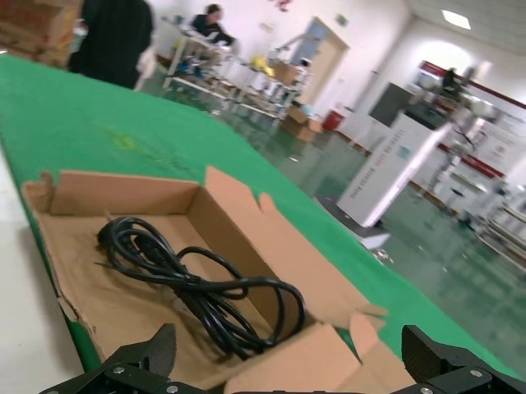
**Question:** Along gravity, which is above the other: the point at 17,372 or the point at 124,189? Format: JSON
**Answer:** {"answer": "point at 124,189"}

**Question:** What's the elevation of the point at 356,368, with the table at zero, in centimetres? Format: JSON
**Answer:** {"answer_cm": 5.6}

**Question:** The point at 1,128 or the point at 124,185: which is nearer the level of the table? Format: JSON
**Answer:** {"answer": "point at 1,128"}

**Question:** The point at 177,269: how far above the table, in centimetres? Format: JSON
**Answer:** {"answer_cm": 3.5}

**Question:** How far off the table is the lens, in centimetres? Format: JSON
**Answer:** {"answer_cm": 25.2}

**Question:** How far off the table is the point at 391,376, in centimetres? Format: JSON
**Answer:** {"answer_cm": 5.8}

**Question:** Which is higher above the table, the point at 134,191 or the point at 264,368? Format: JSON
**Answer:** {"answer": "point at 264,368"}

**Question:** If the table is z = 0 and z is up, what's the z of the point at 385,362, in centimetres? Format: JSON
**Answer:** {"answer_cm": 5.8}

